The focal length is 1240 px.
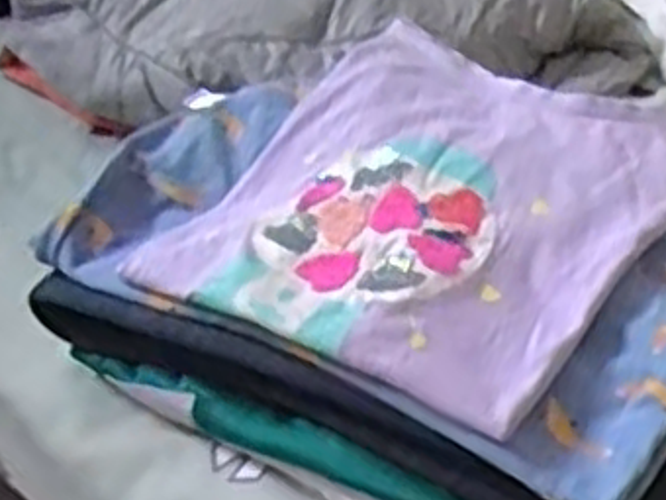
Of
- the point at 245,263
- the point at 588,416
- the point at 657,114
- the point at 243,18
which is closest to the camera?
the point at 588,416

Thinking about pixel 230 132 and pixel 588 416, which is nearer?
pixel 588 416

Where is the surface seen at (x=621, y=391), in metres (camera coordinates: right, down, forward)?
(0.128, 0.063, 0.544)

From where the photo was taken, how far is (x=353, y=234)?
615 millimetres

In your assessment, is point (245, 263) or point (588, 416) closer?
point (588, 416)

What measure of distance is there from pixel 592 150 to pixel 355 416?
212 mm

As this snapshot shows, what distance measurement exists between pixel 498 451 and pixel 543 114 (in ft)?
0.812

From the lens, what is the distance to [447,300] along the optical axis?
0.575 metres

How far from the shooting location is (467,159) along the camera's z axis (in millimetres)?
659

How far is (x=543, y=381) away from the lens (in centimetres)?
54.4

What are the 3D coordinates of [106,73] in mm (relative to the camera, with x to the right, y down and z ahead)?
(-176, -138, 981)

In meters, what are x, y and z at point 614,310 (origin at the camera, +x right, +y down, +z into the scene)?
(0.132, 0.029, 0.575)

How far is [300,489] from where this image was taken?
1.920 feet

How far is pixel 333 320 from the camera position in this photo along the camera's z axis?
0.570 metres

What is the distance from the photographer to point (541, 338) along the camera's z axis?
1.837 ft

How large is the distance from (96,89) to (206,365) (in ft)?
1.435

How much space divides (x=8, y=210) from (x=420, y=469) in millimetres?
484

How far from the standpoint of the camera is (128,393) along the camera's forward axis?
0.688 meters

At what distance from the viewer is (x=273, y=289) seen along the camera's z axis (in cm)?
59.3

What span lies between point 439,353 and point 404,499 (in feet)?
0.220

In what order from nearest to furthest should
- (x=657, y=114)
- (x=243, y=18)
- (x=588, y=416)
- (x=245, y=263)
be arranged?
1. (x=588, y=416)
2. (x=245, y=263)
3. (x=657, y=114)
4. (x=243, y=18)

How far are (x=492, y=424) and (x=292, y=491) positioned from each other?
11.4 cm

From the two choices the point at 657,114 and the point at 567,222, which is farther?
the point at 657,114
